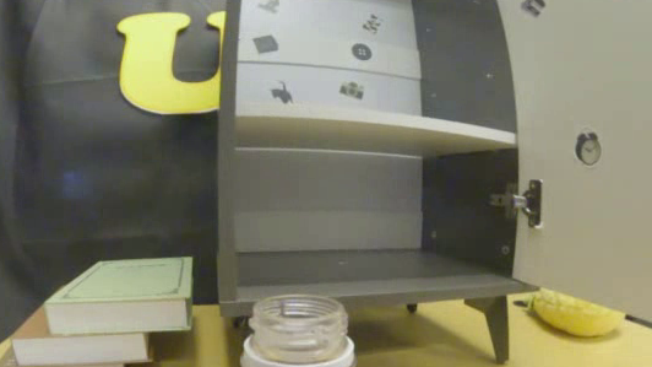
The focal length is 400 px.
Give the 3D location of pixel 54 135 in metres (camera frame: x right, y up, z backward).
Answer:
(-0.542, 0.149, -0.663)

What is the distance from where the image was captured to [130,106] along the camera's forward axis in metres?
0.727

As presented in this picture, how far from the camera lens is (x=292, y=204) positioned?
24.43 inches

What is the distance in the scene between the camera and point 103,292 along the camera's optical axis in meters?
0.385

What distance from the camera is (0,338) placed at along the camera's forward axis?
21.33 inches

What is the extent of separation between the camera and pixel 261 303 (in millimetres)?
107

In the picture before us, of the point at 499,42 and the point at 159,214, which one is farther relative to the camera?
the point at 159,214

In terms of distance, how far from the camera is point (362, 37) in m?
0.704

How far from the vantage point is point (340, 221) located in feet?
2.096

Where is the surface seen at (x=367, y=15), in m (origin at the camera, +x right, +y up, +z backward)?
(0.085, 0.387, -0.716)

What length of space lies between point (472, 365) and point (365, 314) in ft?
0.784

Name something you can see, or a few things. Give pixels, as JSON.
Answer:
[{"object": "grey cabinet", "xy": [360, 133]}]

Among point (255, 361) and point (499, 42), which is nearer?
point (255, 361)

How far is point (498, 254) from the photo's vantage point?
0.472 meters

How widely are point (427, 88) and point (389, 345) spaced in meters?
0.505

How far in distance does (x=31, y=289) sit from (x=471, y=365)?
31.91 inches

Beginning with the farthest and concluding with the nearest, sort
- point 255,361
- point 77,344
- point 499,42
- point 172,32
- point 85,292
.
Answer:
point 172,32 → point 499,42 → point 85,292 → point 77,344 → point 255,361

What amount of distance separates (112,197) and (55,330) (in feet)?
1.351
